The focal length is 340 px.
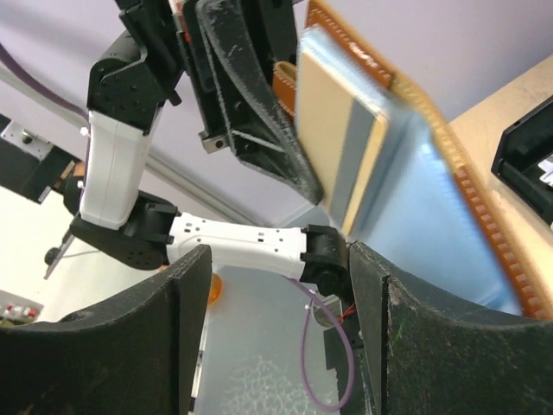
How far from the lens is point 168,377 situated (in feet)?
0.302

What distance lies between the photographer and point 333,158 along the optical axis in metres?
0.169

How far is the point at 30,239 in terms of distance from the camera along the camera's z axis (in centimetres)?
237.1

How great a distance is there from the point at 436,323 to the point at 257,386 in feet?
2.128

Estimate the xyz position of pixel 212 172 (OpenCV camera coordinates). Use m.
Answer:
(-0.158, -0.091, 0.777)

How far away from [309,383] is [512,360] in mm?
565

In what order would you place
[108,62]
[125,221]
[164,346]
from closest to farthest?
1. [164,346]
2. [108,62]
3. [125,221]

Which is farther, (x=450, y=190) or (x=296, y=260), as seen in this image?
(x=296, y=260)

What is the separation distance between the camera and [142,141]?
339mm

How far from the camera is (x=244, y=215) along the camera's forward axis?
0.858 meters

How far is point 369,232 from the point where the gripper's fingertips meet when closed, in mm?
55

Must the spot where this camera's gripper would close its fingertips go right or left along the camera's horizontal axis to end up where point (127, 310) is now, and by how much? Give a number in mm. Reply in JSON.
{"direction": "left", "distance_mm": 34}

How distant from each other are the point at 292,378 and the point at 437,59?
1.989 ft

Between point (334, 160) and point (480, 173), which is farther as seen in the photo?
point (480, 173)

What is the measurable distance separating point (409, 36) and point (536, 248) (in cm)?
38.2

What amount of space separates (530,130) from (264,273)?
22.73 inches

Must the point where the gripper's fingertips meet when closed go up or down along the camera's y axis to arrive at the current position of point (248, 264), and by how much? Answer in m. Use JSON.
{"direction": "down", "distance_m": 0.059}

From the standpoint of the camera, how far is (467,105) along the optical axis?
2.087ft

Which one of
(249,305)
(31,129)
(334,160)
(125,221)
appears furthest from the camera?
(31,129)

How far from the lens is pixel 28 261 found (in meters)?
2.317

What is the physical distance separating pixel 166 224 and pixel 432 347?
45.4 centimetres

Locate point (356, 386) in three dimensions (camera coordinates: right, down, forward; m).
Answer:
(0.107, 0.251, 0.487)

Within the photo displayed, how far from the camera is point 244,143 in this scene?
0.233 meters

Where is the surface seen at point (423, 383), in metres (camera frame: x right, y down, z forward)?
(0.030, 0.036, 0.071)

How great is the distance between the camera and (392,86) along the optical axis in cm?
12.5

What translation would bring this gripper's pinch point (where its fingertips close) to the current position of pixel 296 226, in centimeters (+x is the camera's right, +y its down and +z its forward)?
(3.6, 1.8, 67.4)
